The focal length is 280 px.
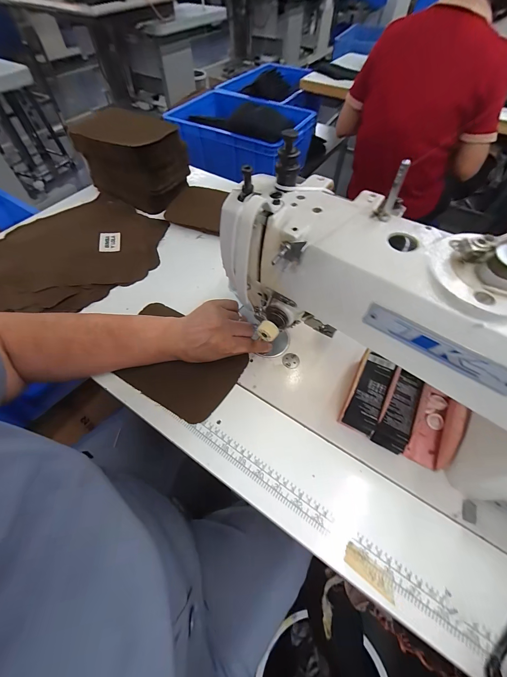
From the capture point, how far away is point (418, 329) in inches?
7.68

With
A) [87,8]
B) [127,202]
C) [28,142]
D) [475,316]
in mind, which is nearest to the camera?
[475,316]

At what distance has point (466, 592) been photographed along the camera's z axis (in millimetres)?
260

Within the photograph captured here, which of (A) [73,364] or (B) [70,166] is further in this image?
(B) [70,166]

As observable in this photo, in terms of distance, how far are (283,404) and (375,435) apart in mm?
115

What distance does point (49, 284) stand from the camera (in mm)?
448

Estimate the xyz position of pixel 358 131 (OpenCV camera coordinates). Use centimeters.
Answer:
(36.3, -71.4, 95.3)

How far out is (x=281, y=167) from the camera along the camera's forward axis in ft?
0.735

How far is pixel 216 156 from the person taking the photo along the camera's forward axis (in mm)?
1061

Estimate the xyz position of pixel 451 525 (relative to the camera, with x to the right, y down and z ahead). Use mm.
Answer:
(207, 195, 289)

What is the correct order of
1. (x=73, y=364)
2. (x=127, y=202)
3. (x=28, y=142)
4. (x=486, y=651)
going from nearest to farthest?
(x=486, y=651) → (x=73, y=364) → (x=127, y=202) → (x=28, y=142)

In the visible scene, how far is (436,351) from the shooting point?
19.6 cm

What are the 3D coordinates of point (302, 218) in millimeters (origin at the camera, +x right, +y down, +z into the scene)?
(39, -95, 220)

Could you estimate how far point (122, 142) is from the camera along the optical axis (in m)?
0.487

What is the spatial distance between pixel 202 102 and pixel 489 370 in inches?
56.34

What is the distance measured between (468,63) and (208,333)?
102.2 centimetres

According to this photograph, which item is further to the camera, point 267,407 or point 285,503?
point 267,407

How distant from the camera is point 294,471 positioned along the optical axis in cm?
31.8

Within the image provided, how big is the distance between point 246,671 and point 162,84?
304.1cm

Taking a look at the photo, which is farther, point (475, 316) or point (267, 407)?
point (267, 407)

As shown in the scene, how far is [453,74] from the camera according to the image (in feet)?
2.474

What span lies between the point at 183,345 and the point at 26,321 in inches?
7.40

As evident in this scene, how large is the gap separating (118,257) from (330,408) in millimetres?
436
